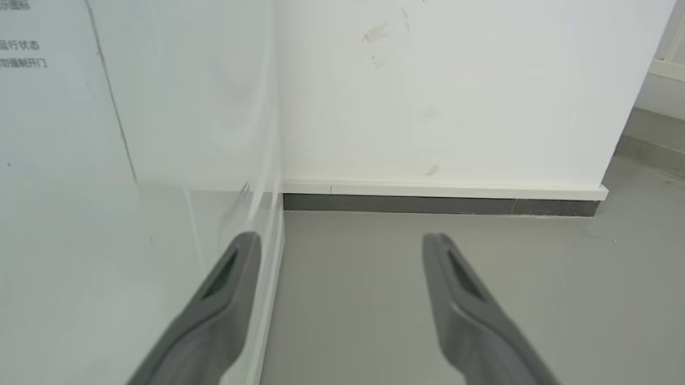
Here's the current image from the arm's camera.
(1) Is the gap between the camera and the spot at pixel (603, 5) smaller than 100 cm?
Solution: Yes
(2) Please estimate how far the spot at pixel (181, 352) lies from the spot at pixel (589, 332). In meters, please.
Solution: Roughly 0.757 m
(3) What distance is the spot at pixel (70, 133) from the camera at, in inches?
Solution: Roughly 6.8 in
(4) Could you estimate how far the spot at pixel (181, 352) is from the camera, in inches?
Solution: Roughly 2.8 in
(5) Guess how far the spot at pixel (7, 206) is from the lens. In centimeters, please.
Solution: Roughly 19.1 cm
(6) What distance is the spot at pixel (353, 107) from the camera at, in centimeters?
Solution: Roughly 83.4 cm
